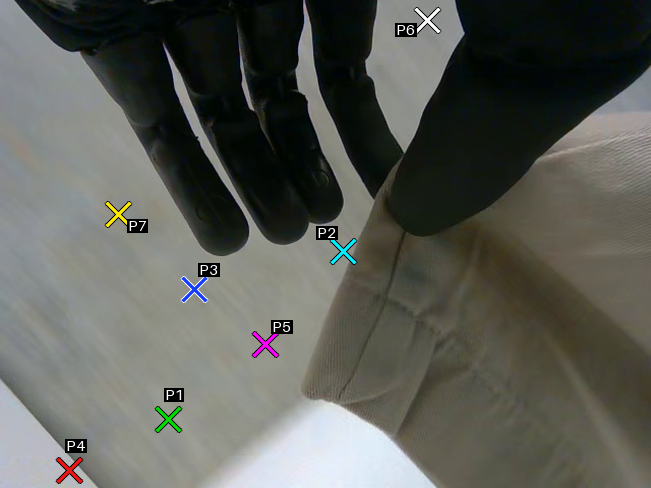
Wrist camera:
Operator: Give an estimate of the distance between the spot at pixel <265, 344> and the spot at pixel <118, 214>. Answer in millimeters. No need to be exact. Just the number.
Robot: 313
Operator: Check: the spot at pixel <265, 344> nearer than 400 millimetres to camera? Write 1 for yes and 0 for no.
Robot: 0
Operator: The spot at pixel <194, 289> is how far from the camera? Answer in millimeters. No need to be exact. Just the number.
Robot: 643
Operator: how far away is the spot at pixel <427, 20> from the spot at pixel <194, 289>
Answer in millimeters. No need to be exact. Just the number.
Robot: 628
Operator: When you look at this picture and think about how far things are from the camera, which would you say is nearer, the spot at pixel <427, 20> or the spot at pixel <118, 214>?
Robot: spot at pixel <118, 214>
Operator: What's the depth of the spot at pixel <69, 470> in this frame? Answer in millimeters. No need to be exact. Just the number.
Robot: 581
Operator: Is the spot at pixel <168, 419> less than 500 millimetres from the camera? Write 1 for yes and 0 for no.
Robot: 0
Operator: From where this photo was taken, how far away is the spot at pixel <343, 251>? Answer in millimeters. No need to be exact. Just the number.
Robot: 691
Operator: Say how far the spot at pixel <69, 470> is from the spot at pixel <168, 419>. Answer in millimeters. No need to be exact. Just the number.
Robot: 144
